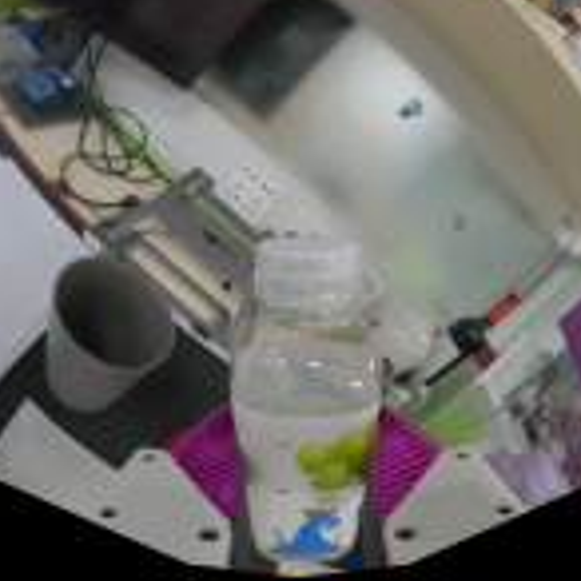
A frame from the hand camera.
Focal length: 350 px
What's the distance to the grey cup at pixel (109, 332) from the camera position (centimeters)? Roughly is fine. Estimated at 25 cm.
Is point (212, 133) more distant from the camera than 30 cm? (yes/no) Yes.
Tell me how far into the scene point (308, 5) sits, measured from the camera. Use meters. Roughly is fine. I'd say 0.40 m.
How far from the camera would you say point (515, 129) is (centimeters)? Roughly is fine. 42 cm or so.
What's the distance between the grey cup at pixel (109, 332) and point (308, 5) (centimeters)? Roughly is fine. Best guess: 52 cm.
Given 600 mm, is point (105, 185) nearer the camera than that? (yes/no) Yes.
